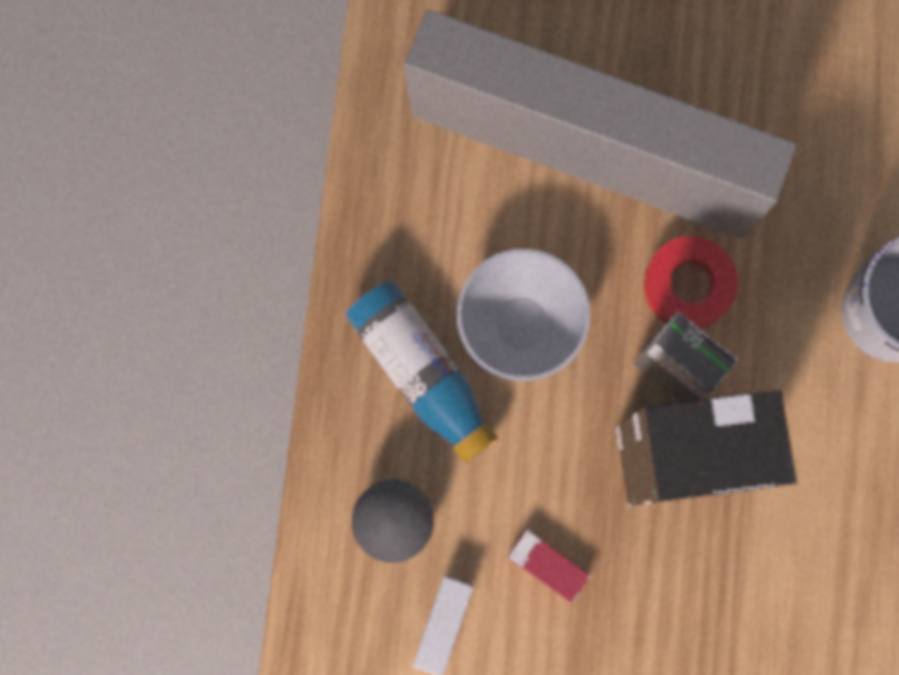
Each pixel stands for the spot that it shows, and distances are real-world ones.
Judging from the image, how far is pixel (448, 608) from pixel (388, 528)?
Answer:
73 mm.
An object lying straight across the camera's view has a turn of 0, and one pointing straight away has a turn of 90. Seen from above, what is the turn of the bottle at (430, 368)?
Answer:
54°.
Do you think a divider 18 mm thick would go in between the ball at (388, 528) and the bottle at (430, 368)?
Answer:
Yes.
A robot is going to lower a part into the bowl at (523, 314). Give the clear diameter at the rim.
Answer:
86 mm.
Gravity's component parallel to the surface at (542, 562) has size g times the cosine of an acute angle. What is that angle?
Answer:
90°.
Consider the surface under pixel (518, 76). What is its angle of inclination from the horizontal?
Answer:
0°.
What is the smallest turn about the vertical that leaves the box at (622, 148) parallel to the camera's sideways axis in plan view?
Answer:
21°.
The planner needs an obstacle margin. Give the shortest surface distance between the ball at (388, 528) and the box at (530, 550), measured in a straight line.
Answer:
55 mm.
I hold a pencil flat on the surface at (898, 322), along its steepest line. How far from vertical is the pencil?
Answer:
90°.
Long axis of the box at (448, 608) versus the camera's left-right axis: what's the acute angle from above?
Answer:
71°.
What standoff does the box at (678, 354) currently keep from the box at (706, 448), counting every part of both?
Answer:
8 mm.
